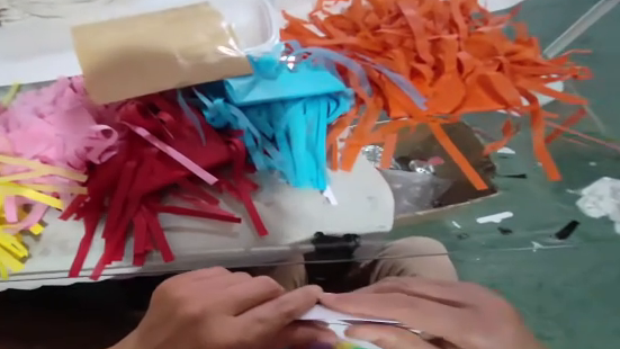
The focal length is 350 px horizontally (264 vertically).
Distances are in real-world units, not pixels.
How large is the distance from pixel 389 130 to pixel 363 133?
29 millimetres

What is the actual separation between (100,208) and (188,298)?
187mm

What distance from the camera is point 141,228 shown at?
1.014 feet

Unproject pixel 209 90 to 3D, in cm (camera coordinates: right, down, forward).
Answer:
(-10.7, -11.9, 36.9)

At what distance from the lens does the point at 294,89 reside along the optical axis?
1.269ft

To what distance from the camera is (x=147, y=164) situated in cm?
32.7

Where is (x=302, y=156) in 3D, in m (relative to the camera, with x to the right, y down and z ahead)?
(-0.010, -0.024, 0.374)

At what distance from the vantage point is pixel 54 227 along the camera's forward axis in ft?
1.01

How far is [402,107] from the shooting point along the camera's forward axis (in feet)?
1.36

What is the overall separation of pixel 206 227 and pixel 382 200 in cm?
17.8

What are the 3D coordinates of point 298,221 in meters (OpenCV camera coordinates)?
(-0.013, 0.060, 0.350)

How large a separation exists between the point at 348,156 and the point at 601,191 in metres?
0.21

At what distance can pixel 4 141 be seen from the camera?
0.996 feet

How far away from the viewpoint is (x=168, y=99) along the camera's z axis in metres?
0.35

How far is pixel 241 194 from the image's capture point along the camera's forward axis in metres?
0.35

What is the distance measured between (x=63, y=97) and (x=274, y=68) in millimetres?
256

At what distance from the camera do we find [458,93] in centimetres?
43.5
